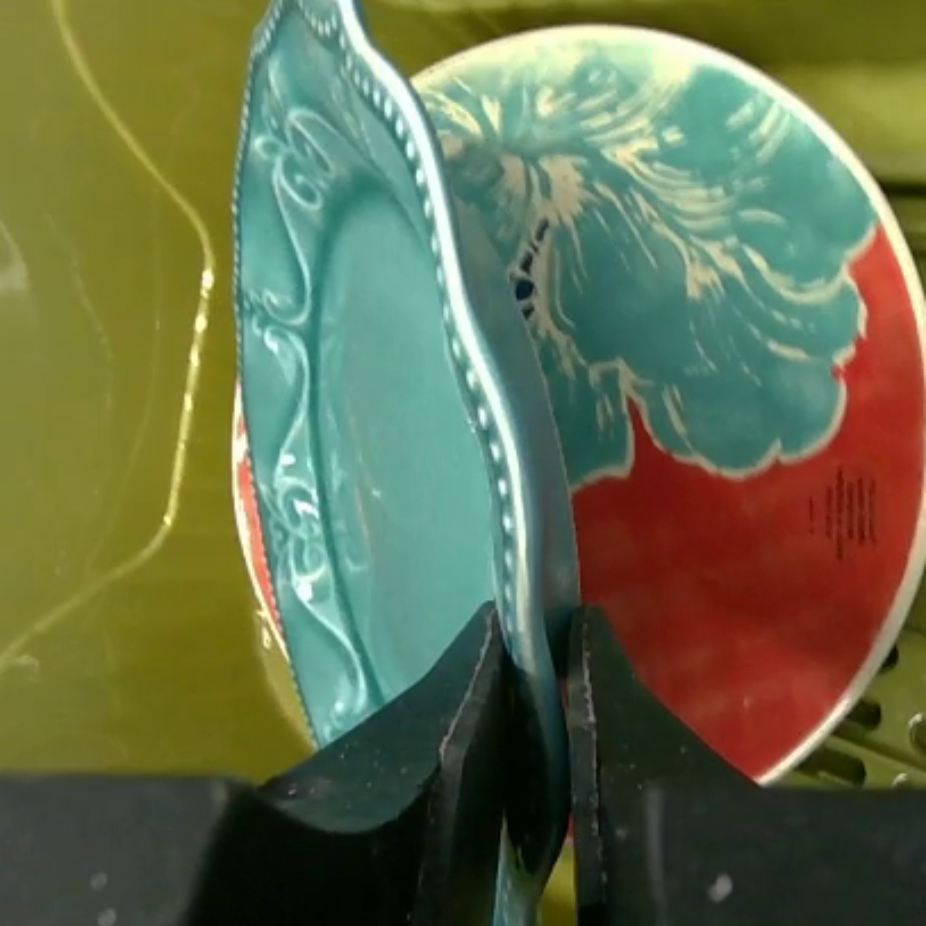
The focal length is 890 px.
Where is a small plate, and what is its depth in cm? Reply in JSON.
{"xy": [720, 294], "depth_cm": 21.9}
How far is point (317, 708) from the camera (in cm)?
25.3
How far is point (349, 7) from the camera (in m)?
0.15
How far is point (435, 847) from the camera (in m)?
0.07
